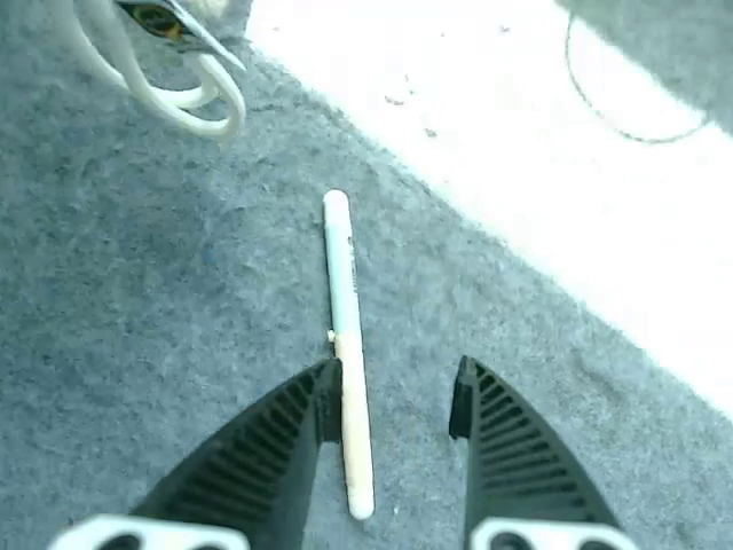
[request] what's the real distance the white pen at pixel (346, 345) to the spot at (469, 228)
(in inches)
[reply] About 3.1 in, straight-line.
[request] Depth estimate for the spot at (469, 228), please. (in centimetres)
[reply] Close to 24.3 cm.
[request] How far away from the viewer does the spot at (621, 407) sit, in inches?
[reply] I'd say 9.7 in.
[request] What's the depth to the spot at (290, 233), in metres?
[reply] Depth: 0.233 m.
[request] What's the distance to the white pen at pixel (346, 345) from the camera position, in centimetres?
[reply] The depth is 22.8 cm.
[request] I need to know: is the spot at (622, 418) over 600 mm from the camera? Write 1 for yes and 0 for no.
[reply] 0
